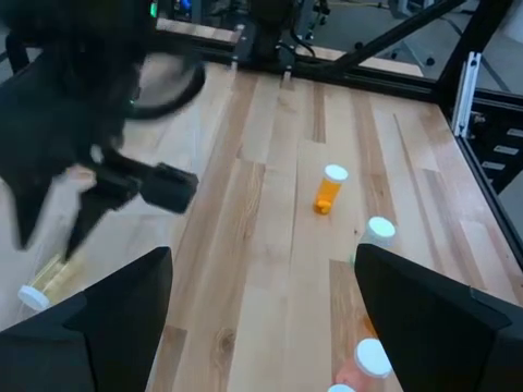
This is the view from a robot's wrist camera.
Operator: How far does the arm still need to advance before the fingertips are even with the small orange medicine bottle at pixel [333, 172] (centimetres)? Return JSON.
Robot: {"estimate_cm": 30.4}
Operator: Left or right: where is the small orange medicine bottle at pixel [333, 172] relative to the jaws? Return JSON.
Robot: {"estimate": "right"}
